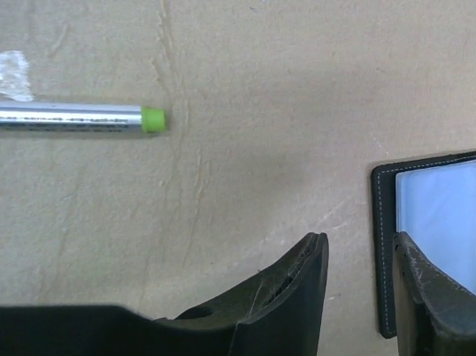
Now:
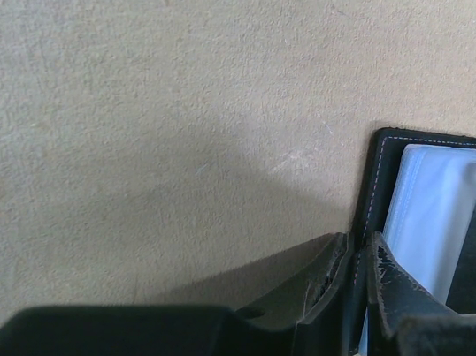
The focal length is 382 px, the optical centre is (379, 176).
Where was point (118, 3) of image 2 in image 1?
[267, 75]
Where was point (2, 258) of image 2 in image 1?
[207, 207]
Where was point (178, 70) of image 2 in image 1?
[293, 107]
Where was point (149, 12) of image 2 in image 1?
[281, 78]
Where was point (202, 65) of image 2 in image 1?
[305, 105]
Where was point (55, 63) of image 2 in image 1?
[239, 105]
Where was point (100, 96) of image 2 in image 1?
[256, 122]
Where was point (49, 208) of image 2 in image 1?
[229, 182]
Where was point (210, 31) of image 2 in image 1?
[310, 86]
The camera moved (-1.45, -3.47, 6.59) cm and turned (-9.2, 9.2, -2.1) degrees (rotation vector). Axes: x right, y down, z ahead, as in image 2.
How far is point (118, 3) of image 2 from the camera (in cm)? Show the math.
Match in image 1: (267, 75)
Lens distortion: small
Corrected for the turn = (267, 75) rotated by (9.2, -9.2, 2.1) degrees = (192, -9)
Parallax in x = 192 − 118 = 74 px
Pixels from centre = 192 − 379 = -187 px
Depth = (focal length × move right − pixels from centre × move ahead) / parallax = (382 × (-1.45) − (-187) × 6.59) / 74 = (-553.9 − (-1232.33)) / 74 = 678.43 / 74 = 9.2 cm
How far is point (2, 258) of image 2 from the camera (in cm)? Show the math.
Match in image 1: (207, 207)
Lens distortion: small
Corrected for the turn = (207, 207) rotated by (9.2, -9.2, 2.1) degrees = (126, 137)
Parallax in x = 126 − 2 = 124 px
Pixels from centre = 126 − 379 = -253 px
Depth = (focal length × move right − pixels from centre × move ahead) / parallax = (382 × (-1.45) − (-253) × 6.59) / 124 = (-553.9 − (-1667.27)) / 124 = 1113.37 / 124 = 9.0 cm
